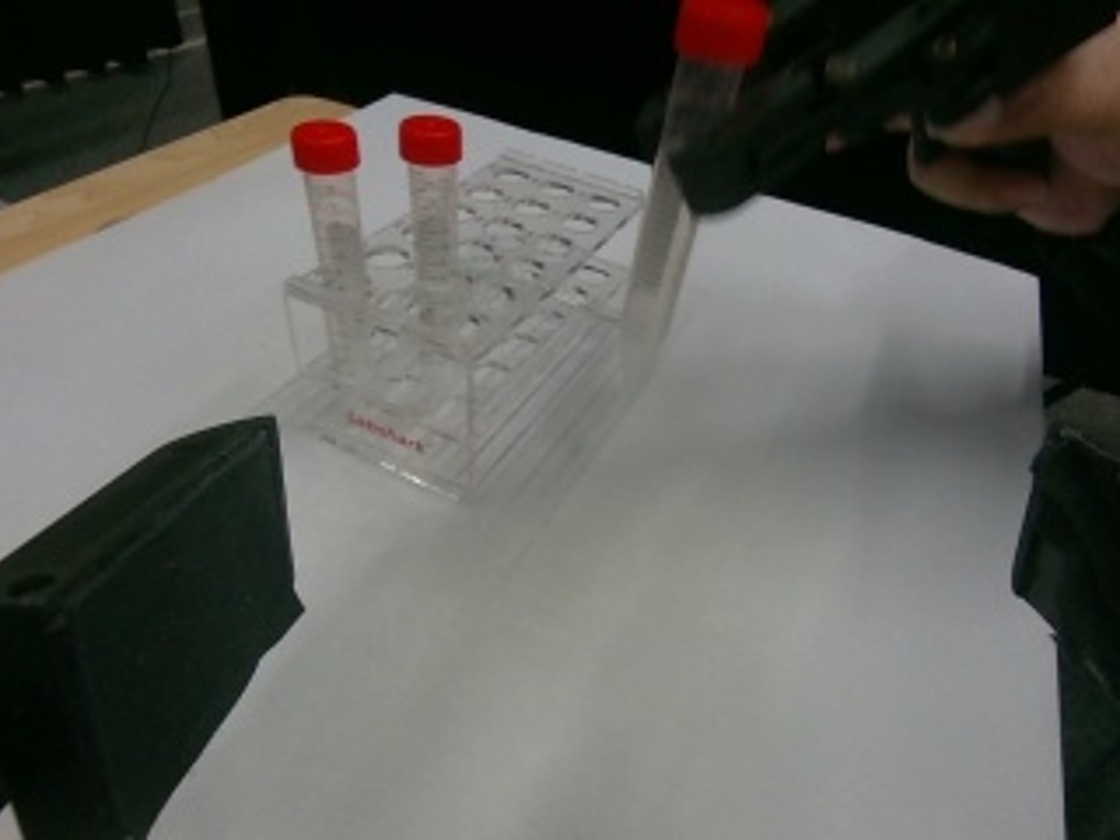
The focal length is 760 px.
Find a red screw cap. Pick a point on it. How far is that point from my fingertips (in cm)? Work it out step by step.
Where the fingertips would meet: pixel (650, 464), depth: about 11.2 cm
Red screw cap: pixel (719, 43), depth: about 17.7 cm
Forward = object depth - fingertip depth = 17.7 - 11.2 = 6.5 cm
Right of the fingertips: about 2.2 cm
Down from the fingertips: about -9.5 cm
Total distance = sqrt(forward^2 + right^2 + down^2) = sqrt(6.5^2 + 2.2^2 + (-9.5)^2) = 11.7 cm
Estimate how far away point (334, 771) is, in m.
0.215
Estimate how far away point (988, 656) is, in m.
0.266
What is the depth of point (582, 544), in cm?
28.8
